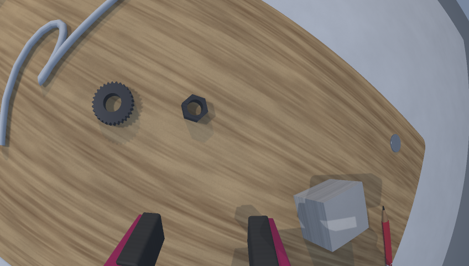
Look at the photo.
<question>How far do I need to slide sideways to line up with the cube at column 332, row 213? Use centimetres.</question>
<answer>That's 7.8 cm to the right.</answer>
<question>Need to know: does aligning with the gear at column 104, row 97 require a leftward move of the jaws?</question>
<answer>Yes.</answer>
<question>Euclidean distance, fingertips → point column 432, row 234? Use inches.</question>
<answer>Around 14.8 in to point column 432, row 234.</answer>
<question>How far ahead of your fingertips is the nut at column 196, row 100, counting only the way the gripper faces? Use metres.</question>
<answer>Close to 0.089 m.</answer>
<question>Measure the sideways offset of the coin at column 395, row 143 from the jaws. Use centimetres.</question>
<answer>Roughly 19.2 cm to the right.</answer>
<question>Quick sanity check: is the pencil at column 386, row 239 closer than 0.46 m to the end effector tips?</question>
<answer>Yes.</answer>
